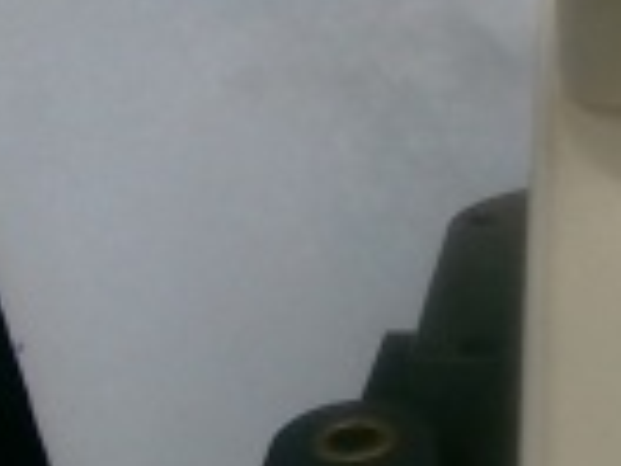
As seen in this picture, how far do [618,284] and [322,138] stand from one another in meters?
0.154

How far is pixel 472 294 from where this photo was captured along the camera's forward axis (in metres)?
0.091

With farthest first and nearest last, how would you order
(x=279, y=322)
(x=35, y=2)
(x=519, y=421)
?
(x=35, y=2), (x=279, y=322), (x=519, y=421)

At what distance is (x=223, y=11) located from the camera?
0.265 meters

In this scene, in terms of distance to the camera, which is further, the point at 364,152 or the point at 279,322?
the point at 364,152

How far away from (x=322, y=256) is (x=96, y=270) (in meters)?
0.044

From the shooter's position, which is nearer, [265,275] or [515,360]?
[515,360]

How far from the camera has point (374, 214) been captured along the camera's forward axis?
217 mm

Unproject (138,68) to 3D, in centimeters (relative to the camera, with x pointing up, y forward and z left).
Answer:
(3.8, 25.6, 3.8)

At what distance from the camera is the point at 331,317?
0.203 metres

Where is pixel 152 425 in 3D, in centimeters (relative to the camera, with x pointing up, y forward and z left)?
(-3.5, 19.5, 2.7)

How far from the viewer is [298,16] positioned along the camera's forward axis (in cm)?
26.0

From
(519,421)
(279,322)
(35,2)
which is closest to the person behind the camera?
(519,421)

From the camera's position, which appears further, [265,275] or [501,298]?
[265,275]

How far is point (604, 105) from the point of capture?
9.7 cm

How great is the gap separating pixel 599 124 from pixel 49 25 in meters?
0.199

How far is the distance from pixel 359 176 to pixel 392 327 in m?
0.039

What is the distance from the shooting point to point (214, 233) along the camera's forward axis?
0.221 meters

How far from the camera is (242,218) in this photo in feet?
0.729

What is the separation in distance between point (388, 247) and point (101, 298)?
2.19 inches

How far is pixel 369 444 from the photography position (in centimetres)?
7.6

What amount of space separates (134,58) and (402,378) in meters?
0.189

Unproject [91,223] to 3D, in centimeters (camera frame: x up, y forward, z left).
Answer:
(0.2, 22.8, 4.3)
